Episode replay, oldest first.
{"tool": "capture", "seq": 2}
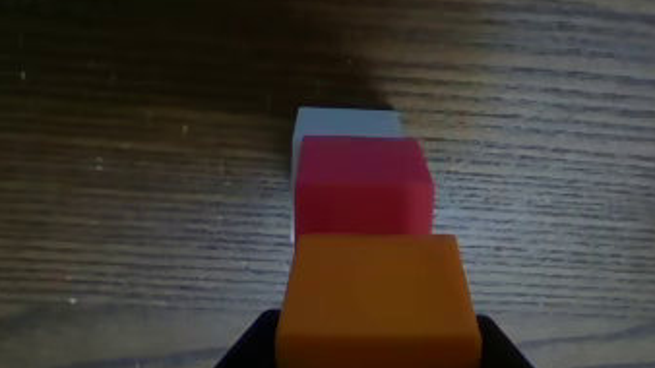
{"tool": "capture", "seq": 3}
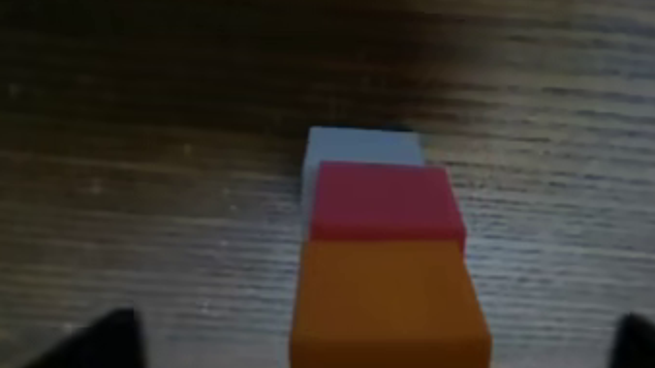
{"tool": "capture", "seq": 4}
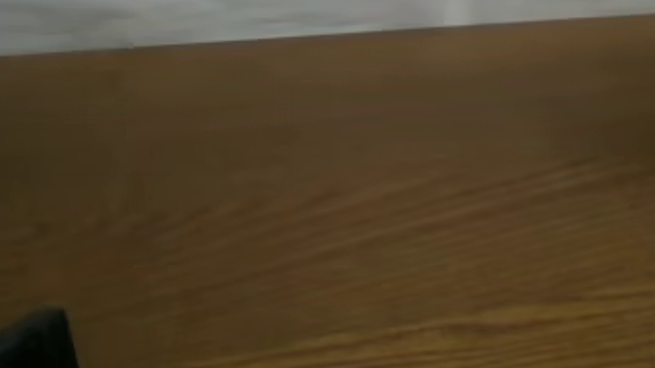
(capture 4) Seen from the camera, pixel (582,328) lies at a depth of 13.0 inches.
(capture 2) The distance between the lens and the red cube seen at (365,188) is 4.5 inches.
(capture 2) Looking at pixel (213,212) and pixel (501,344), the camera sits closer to pixel (501,344).
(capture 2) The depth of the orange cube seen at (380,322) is 3.3 inches.
